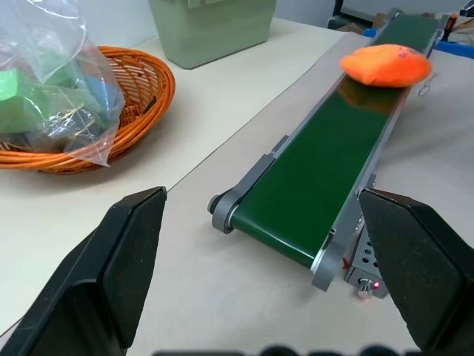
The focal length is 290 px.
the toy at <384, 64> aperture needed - 5.9 cm.
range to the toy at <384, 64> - 37.3 cm.
